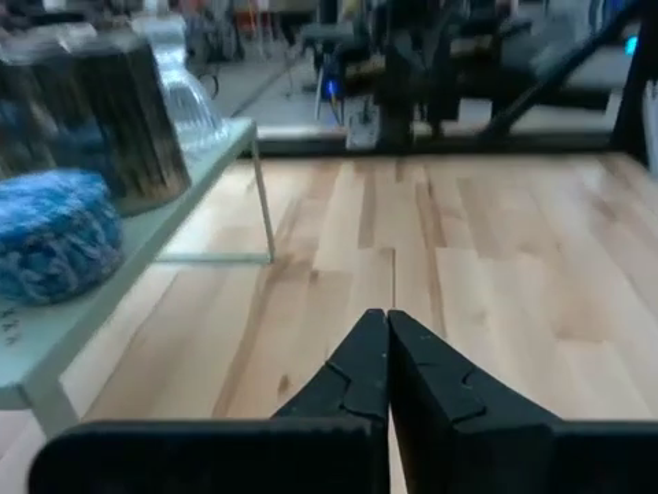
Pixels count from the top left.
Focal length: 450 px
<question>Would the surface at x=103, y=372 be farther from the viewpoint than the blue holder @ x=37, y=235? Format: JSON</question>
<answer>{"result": true}</answer>
